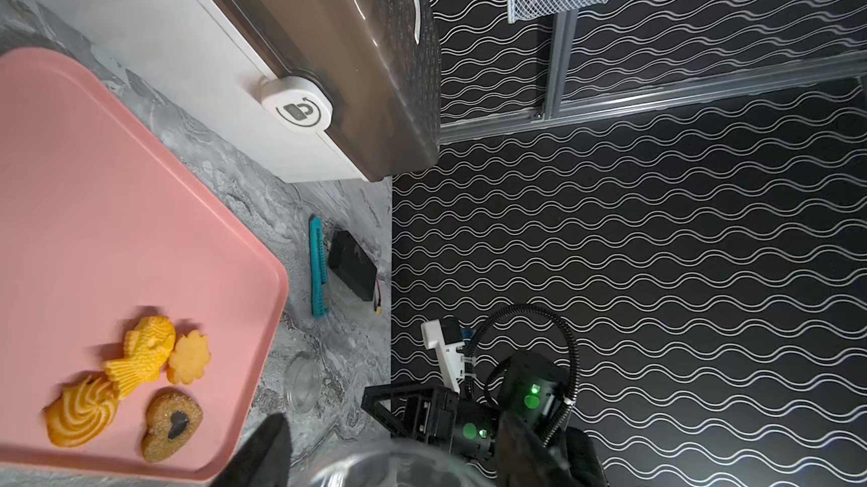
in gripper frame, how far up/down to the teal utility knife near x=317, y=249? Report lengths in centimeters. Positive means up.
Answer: -14.8
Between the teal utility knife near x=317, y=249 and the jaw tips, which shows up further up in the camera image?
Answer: the teal utility knife near x=317, y=249
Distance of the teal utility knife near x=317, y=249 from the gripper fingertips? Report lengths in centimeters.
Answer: 43.5
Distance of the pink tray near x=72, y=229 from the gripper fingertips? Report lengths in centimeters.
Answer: 26.9
